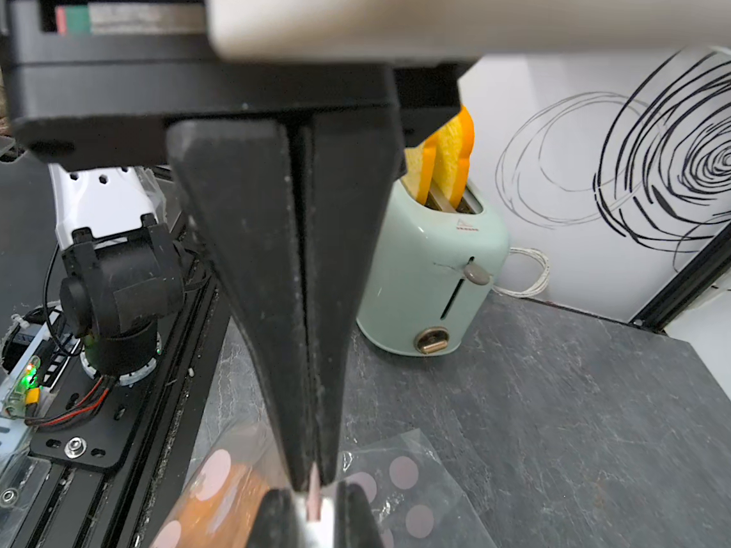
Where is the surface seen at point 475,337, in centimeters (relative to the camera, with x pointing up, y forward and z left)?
(-7.6, 58.2, -13.8)

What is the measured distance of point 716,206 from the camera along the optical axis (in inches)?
26.71

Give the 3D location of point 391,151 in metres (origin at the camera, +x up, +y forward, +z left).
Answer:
(0.023, 0.086, -0.005)

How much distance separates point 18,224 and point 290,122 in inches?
20.78

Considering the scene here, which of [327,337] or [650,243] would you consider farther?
[650,243]

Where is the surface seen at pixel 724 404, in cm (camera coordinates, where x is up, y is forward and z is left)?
(-16.5, 66.0, -48.4)

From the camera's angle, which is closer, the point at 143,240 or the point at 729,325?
the point at 143,240

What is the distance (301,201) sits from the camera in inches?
3.32

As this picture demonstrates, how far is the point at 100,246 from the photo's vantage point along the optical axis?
0.283 m

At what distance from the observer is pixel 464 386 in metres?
0.518

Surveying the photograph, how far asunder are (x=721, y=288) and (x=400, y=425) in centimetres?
59.3

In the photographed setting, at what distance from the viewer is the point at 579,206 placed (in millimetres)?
670

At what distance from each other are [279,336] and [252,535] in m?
0.034

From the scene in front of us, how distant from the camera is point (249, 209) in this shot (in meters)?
0.077

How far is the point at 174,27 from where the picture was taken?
0.071 meters

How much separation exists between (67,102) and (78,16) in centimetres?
1.5

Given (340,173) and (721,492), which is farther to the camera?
(721,492)

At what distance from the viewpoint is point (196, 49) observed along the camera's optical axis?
0.236 feet

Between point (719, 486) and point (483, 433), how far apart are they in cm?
29.0

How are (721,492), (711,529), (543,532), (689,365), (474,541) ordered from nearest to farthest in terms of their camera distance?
(474,541), (543,532), (711,529), (721,492), (689,365)

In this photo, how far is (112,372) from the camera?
35.1cm

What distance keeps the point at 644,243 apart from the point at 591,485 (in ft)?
1.268

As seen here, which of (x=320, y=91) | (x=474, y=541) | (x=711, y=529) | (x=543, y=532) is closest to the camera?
(x=320, y=91)
